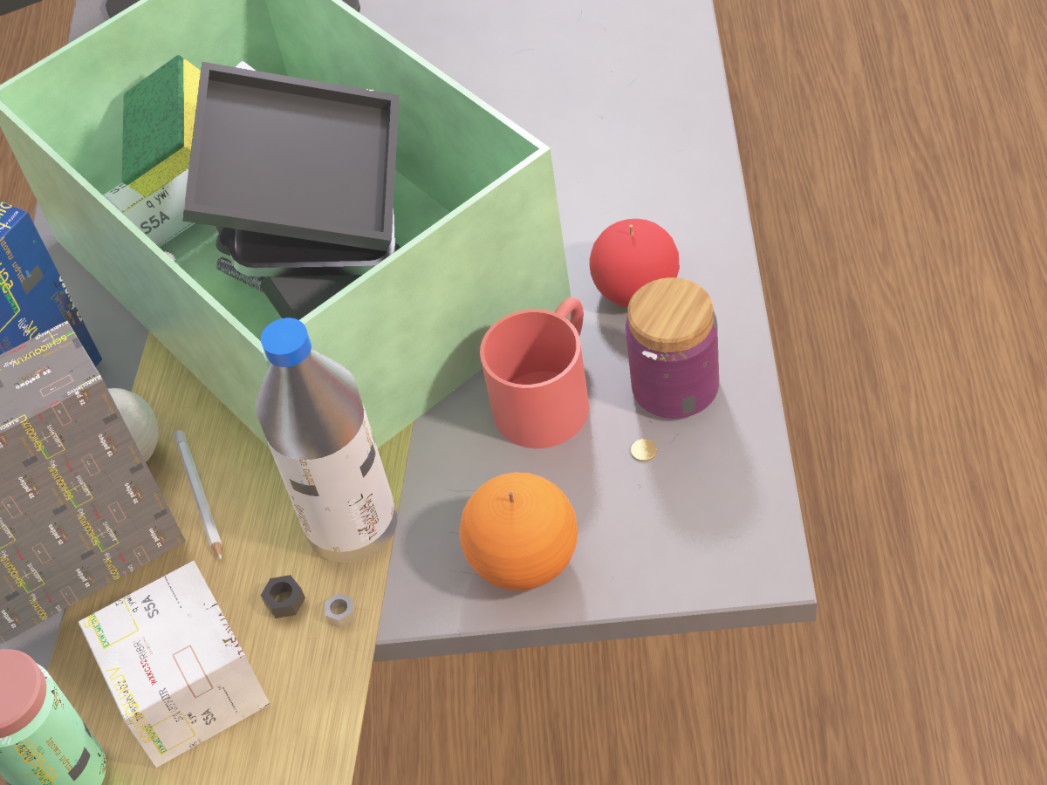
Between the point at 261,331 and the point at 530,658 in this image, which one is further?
the point at 530,658

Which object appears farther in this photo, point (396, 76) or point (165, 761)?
point (396, 76)

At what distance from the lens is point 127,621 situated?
1107 millimetres

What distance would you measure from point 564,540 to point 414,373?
19.2 centimetres

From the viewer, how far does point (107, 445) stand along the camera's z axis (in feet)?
3.67

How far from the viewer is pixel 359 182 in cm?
124.2

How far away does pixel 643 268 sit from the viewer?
1271 mm

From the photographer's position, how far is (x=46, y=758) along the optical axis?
1.05 m

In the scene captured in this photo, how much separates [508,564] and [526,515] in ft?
0.12

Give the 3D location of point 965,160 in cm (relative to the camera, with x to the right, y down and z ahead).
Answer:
(63.7, -33.4, 238.7)

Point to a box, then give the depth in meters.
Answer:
(173, 664), 1.083 meters

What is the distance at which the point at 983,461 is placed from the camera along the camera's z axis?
207.3 cm

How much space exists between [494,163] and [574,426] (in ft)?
0.70

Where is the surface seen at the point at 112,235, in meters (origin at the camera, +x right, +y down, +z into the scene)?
(-0.310, -0.118, 1.250)

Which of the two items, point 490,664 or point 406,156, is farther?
point 490,664

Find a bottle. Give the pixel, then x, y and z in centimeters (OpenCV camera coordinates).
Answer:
(324, 447), at (-13.1, 3.6, 109.2)

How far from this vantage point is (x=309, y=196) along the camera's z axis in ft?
4.02

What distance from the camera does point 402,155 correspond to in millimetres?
1407

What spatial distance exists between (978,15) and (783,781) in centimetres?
131.6
